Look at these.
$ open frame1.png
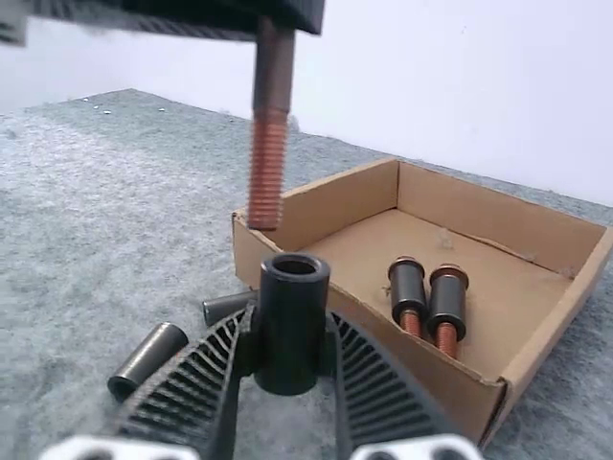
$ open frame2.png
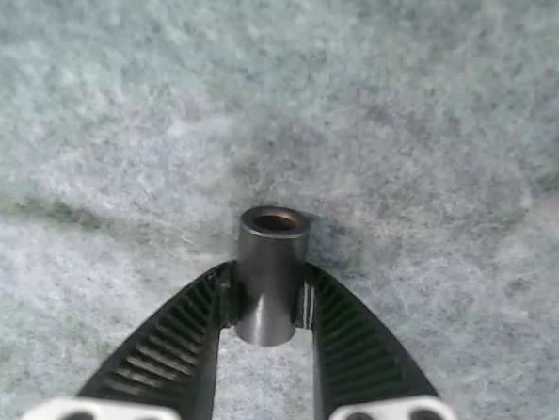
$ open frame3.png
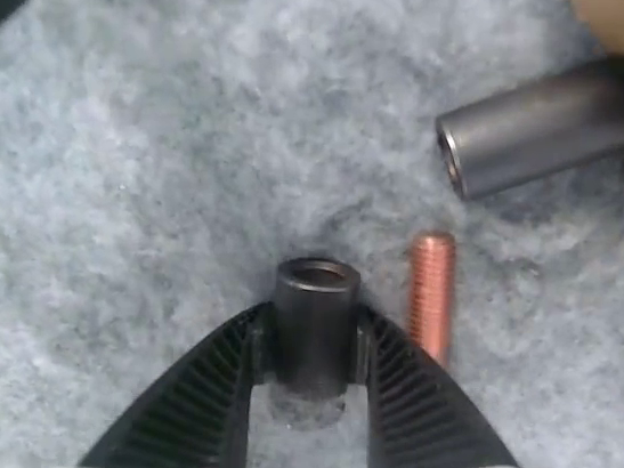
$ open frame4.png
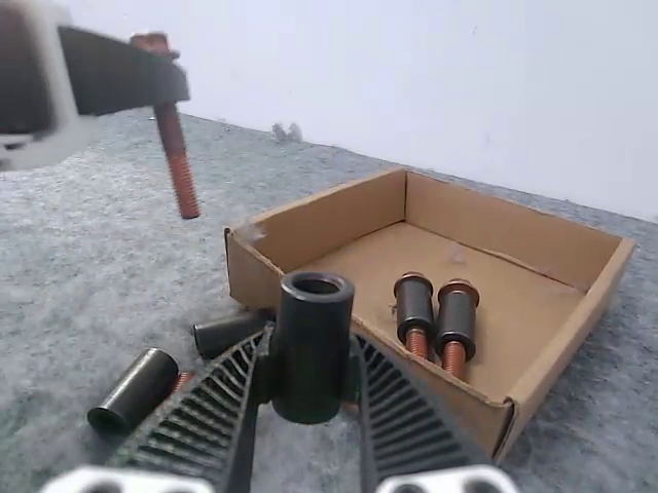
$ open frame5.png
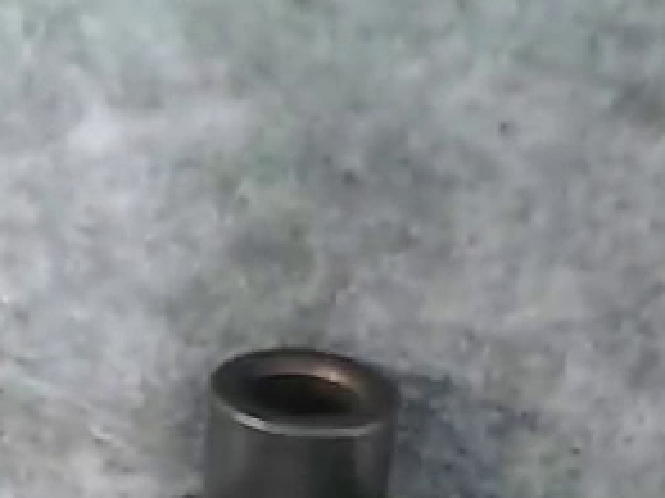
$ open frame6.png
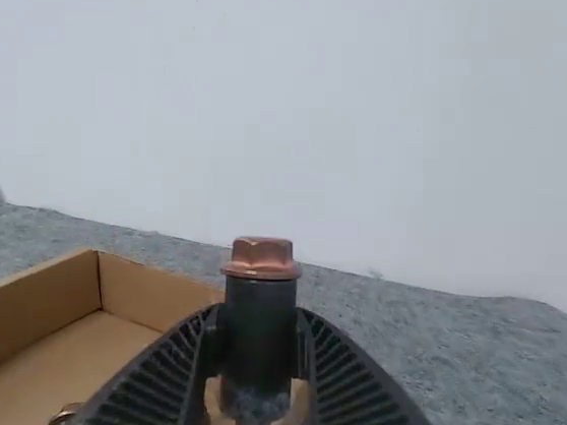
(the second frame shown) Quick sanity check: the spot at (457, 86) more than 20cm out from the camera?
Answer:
nope
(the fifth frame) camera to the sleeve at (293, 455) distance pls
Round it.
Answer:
10cm.
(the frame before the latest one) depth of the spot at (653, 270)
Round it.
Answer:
The camera is 11cm from the spot at (653, 270).
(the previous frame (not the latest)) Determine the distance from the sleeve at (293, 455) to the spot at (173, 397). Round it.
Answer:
It's about 2cm.
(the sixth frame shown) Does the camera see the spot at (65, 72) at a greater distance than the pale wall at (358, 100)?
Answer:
yep
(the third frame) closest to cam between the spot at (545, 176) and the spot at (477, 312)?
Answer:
The spot at (545, 176) is closer.
